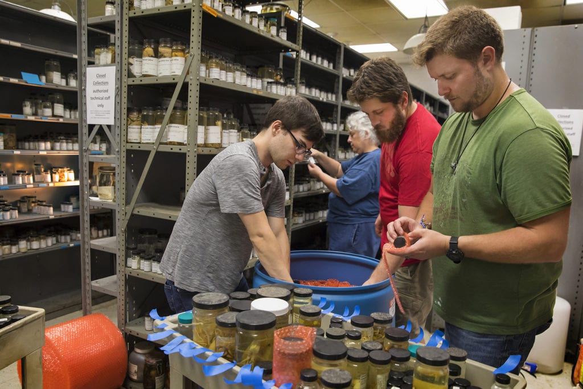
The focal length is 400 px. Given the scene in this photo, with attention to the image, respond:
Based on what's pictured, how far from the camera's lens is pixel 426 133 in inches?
75.2

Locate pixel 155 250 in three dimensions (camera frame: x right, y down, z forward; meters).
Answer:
(-0.86, 0.36, 2.55)

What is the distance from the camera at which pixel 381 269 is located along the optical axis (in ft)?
5.61

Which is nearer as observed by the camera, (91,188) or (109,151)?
(91,188)

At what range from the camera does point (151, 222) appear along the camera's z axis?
2.79 m

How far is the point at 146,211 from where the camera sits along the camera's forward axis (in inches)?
96.3

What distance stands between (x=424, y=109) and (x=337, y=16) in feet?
18.6

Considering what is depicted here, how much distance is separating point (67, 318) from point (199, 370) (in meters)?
3.59

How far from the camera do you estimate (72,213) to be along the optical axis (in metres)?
4.46

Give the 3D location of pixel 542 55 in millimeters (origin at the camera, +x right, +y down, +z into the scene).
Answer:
(2077, -1148, 3326)

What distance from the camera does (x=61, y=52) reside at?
4.25m

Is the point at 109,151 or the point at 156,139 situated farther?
the point at 109,151

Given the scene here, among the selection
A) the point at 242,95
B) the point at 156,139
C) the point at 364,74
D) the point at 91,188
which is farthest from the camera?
the point at 91,188

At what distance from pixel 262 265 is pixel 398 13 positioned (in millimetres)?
6272

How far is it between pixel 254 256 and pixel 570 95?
2.85 m

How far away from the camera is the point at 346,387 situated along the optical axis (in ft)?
2.52

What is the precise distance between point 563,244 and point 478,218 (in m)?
0.23

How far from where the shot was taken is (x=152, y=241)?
2.69 metres

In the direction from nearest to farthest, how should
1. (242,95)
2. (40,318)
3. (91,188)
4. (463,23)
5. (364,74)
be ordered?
(463,23) < (40,318) < (364,74) < (242,95) < (91,188)

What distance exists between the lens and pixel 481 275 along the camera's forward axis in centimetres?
126

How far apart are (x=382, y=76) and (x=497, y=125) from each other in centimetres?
76

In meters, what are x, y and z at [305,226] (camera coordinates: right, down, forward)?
(0.16, 0.37, 4.62)
